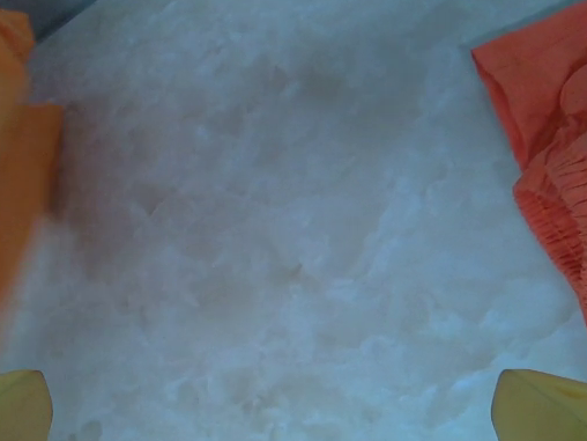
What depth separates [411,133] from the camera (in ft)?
0.913

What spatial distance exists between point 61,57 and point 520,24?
0.440 metres

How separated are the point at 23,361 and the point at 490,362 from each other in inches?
15.25

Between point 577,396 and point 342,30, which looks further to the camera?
point 342,30

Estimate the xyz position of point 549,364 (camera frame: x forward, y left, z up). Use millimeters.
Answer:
(222, -122, -68)

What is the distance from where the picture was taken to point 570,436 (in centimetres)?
7.4

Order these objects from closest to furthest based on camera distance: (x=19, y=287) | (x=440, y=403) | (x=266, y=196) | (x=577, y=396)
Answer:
(x=577, y=396) < (x=440, y=403) < (x=266, y=196) < (x=19, y=287)

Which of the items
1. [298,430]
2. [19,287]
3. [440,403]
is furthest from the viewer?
[19,287]

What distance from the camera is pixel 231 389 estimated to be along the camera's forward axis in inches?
11.67

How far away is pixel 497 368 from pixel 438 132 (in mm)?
133

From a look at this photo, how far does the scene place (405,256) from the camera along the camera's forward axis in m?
0.264

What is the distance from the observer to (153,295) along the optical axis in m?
0.345

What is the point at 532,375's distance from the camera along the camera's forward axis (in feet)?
0.287

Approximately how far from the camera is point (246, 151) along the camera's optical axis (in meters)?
0.332

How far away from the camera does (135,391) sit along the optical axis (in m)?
0.332

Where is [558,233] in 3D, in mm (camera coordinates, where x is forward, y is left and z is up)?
(215, -122, -6)

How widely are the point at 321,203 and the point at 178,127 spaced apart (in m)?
0.150

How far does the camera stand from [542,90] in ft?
0.739

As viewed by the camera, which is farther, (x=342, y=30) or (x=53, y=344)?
(x=53, y=344)

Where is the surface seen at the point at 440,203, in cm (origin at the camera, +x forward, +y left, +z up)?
(26.2, -8.3, 1.0)

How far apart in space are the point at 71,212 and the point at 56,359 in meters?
0.132

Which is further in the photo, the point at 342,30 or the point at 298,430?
the point at 342,30

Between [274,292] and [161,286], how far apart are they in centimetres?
10.0
